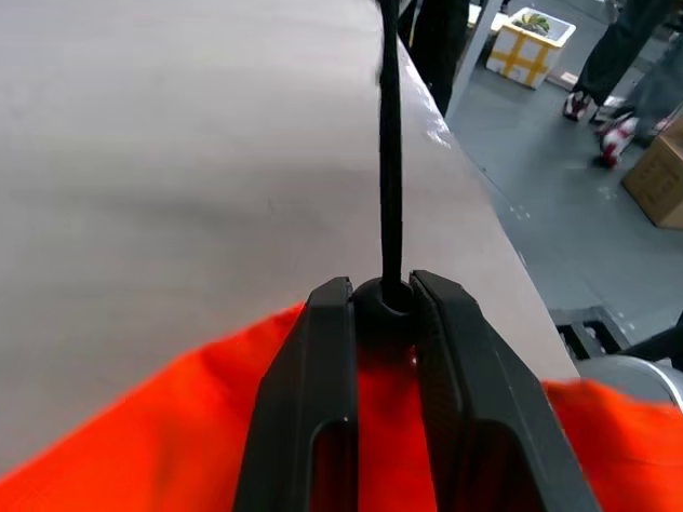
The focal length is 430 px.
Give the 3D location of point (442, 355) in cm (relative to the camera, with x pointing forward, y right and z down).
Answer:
(7.0, 1.6, 1.6)

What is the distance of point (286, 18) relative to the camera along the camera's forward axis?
31.9 centimetres

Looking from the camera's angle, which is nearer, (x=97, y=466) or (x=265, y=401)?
(x=265, y=401)

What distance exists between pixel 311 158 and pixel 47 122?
0.119 meters

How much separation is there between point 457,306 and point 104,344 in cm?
10.3

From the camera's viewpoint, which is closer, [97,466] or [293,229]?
[97,466]

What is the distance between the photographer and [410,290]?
0.096 metres

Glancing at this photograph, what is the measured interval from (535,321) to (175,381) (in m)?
0.129

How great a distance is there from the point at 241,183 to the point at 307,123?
6.2 cm

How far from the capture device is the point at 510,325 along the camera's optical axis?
0.159 m

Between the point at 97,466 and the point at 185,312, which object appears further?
the point at 185,312

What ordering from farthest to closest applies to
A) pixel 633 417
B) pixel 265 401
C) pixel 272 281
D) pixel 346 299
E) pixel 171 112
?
pixel 171 112
pixel 272 281
pixel 633 417
pixel 346 299
pixel 265 401

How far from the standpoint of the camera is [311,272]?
0.156 m

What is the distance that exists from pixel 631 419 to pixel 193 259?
0.142m

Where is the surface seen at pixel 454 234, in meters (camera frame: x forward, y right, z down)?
(0.187, 0.049, -0.009)

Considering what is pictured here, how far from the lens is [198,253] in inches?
6.04

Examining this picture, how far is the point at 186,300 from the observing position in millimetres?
138

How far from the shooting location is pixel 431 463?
72mm

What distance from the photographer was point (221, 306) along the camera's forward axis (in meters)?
0.139

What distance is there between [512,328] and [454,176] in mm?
91

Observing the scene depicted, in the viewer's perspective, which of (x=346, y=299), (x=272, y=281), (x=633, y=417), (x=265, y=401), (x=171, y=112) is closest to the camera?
(x=265, y=401)

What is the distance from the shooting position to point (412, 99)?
266 mm

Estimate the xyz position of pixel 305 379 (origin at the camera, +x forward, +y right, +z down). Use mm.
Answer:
(65, -6, 19)
